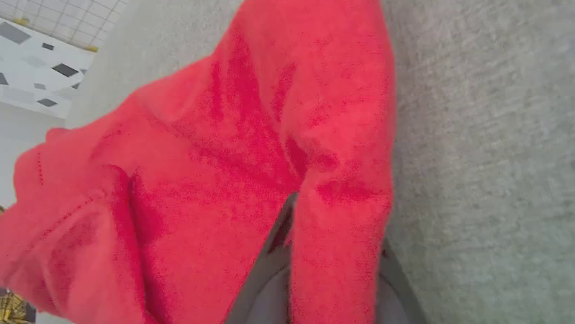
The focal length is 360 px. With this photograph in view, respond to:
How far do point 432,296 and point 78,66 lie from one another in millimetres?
1474

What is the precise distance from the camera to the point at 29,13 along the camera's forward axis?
1054 mm

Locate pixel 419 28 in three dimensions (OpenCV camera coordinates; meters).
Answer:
(0.035, -0.035, 0.092)

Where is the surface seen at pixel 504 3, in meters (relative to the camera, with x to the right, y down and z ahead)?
(0.049, -0.036, 0.077)

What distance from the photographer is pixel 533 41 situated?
0.072 meters

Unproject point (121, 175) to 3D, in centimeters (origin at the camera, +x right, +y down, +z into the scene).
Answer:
(-6.5, 0.5, 14.5)

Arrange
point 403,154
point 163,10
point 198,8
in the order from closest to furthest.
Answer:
point 403,154
point 198,8
point 163,10

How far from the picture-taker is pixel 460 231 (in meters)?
0.078

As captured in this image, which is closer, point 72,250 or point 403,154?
point 403,154

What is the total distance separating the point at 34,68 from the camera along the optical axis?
128.8cm

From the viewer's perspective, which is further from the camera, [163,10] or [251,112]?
[163,10]

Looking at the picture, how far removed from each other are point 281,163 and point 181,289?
58 millimetres

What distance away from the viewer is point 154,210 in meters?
0.138

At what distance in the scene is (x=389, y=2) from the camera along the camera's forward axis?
0.100 m

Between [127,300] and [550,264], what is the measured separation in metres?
0.126

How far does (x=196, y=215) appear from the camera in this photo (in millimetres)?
126

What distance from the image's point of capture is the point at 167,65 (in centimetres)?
21.5

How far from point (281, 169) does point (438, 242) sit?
4.7cm

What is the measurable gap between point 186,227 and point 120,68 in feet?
0.714

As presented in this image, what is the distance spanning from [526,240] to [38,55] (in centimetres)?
149.4

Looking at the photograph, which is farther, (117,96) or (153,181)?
(117,96)

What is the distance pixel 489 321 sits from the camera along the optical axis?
0.071m

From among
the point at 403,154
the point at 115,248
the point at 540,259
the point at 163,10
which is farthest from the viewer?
the point at 163,10
